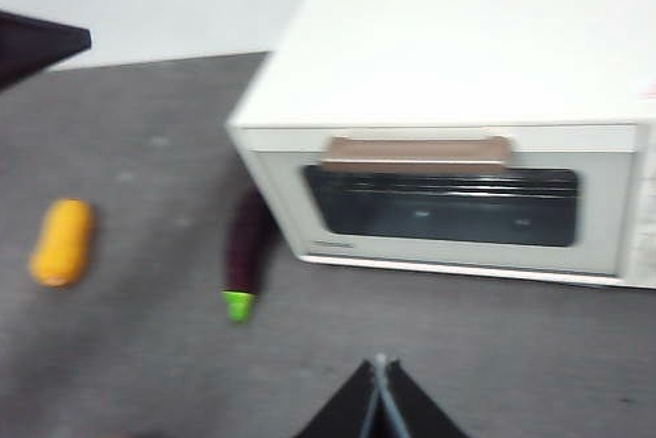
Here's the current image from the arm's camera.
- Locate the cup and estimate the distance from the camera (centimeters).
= not in this picture
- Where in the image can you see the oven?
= 506,77
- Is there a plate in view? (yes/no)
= no
